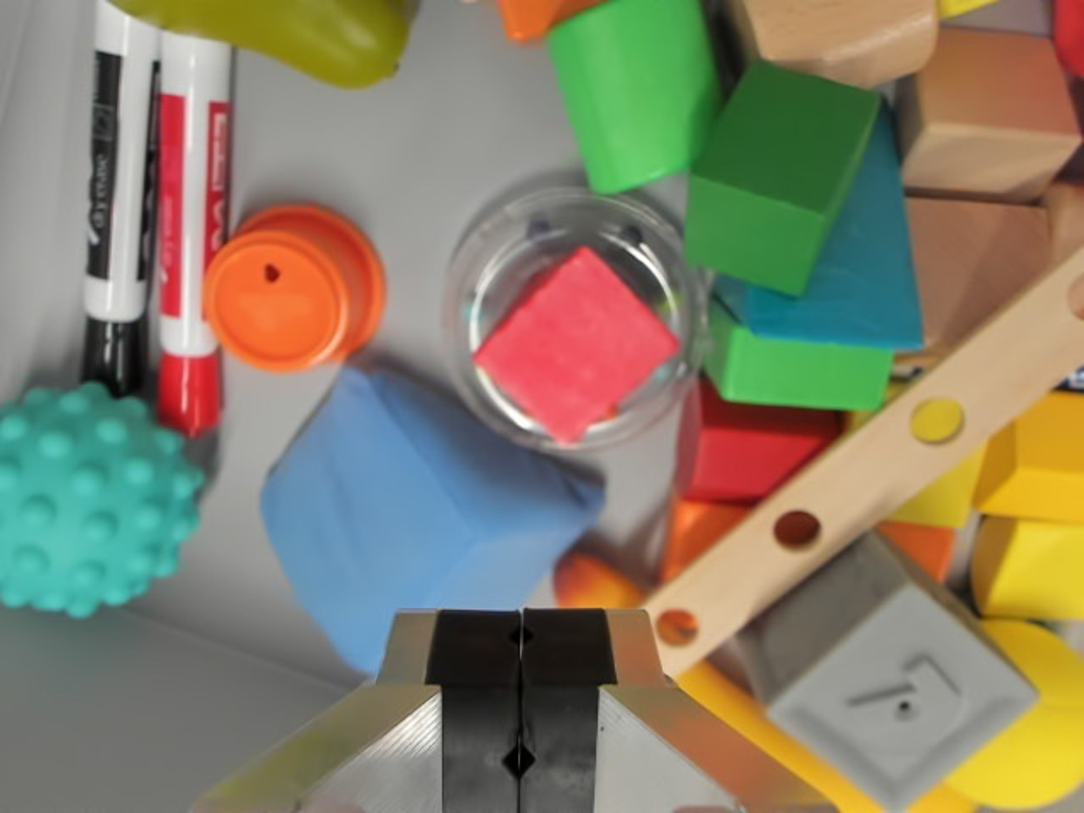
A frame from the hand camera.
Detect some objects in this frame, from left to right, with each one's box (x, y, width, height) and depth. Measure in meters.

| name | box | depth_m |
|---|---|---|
| teal spiky ball | [0, 384, 203, 234] | 0.238 |
| red marker | [159, 32, 73, 405] | 0.245 |
| orange plastic lid | [205, 207, 179, 166] | 0.244 |
| blue block | [261, 369, 342, 303] | 0.254 |
| clear plastic cup | [444, 188, 264, 263] | 0.265 |
| red cube | [474, 247, 207, 197] | 0.246 |
| wooden strip with holes | [644, 186, 440, 488] | 0.232 |
| red cube | [679, 379, 163, 126] | 0.257 |
| green block | [686, 63, 193, 233] | 0.202 |
| green block | [706, 303, 187, 107] | 0.240 |
| blue fabric block | [715, 107, 208, 244] | 0.227 |
| natural wooden block | [725, 0, 213, 88] | 0.217 |
| gray cube | [740, 534, 297, 277] | 0.235 |
| natural wooden block | [898, 29, 183, 174] | 0.236 |
| natural wooden block | [901, 198, 149, 168] | 0.247 |
| natural wooden block | [945, 620, 139, 191] | 0.275 |
| natural wooden block | [971, 517, 113, 103] | 0.284 |
| natural wooden block | [976, 393, 108, 132] | 0.258 |

